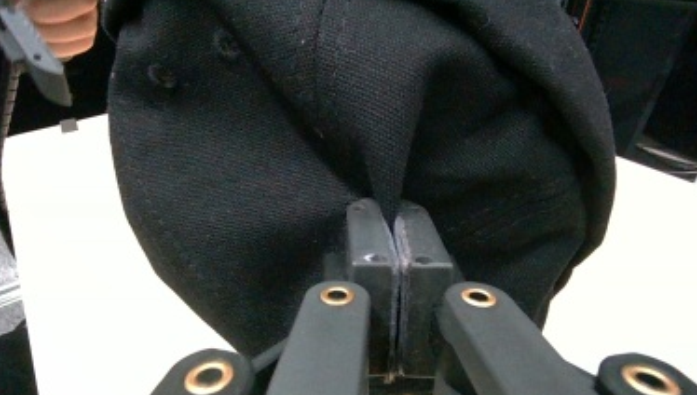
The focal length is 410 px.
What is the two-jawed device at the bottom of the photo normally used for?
It is normally used for grasping and holding objects.
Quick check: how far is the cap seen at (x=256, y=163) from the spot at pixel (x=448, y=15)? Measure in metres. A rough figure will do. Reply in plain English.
Estimated: 0.06 metres.
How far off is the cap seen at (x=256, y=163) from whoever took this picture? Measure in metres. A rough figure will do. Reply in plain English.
Roughly 0.12 metres from the viewpoint.
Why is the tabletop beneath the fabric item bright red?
The tabletop is not red; it is white.
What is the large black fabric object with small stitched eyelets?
It appears to be a black cap.
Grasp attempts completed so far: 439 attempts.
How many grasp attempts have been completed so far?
A total of 439 grasp attempts have been completed so far.
